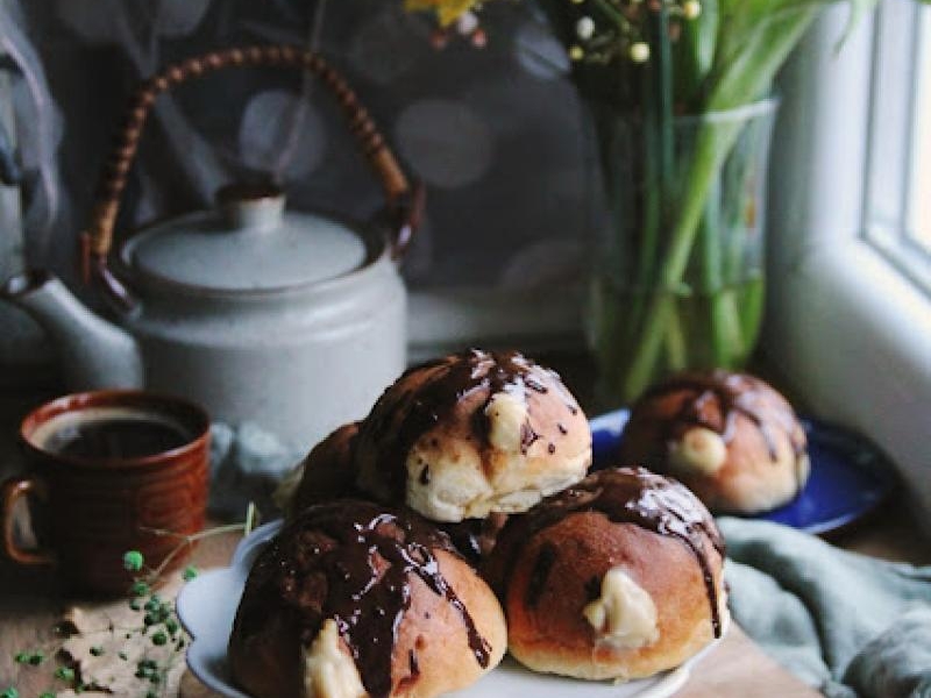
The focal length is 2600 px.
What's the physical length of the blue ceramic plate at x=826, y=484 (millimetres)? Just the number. 147
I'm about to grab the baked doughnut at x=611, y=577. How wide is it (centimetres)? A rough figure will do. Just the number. 9
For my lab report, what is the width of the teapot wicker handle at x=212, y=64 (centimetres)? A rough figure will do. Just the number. 13
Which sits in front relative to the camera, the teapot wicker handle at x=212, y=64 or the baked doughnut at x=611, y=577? baked doughnut
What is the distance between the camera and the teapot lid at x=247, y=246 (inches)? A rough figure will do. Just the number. 51
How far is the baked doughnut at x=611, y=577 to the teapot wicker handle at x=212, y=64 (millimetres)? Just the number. 415
